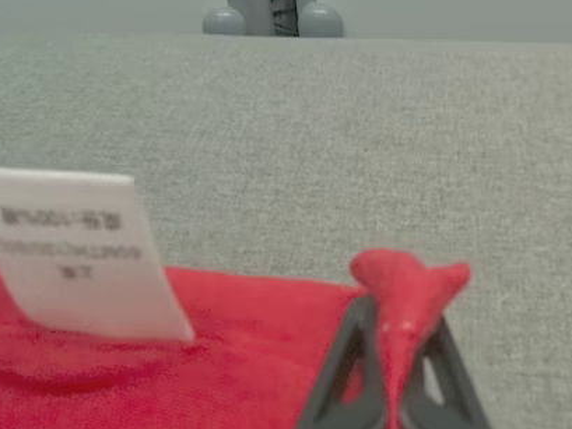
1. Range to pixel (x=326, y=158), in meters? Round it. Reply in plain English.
From the viewpoint of this photo, pixel (x=326, y=158) is 0.23 m away.
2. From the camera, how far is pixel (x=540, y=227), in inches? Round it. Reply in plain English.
The z-distance from the camera to pixel (x=540, y=227) is 7 in.
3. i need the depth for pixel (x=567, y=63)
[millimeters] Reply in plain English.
The depth of pixel (x=567, y=63) is 277 mm.
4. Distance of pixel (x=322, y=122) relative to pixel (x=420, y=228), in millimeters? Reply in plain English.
A string stretched from pixel (x=420, y=228) to pixel (x=322, y=122) would measure 69 mm.
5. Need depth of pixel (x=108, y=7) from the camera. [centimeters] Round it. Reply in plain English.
Relative to the camera, pixel (x=108, y=7) sits at a depth of 65 cm.
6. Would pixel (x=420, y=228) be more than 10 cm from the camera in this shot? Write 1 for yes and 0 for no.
1
